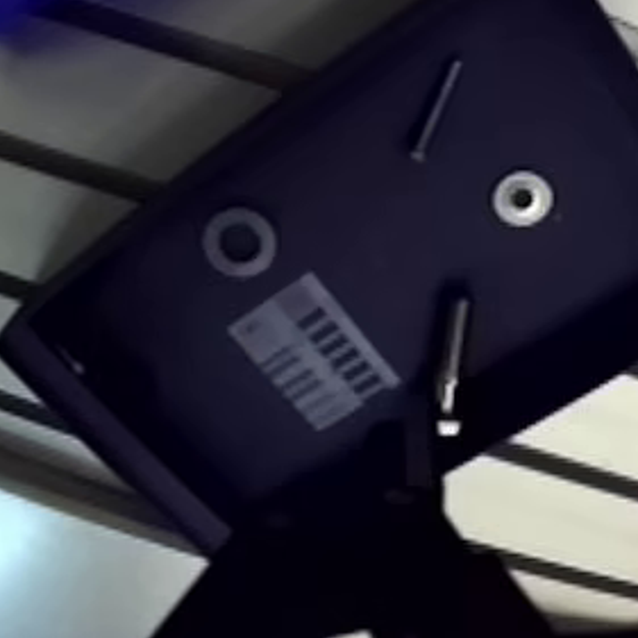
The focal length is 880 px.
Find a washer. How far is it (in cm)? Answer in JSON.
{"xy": [237, 246], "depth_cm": 27.0}
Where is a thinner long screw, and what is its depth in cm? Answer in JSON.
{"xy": [437, 107], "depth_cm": 24.5}
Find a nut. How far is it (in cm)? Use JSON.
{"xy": [523, 196], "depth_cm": 26.3}
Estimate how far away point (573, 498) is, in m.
0.33
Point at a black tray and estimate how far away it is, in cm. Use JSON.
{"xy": [595, 178], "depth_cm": 26.0}
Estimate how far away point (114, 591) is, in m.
0.34
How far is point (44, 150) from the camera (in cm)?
26.5
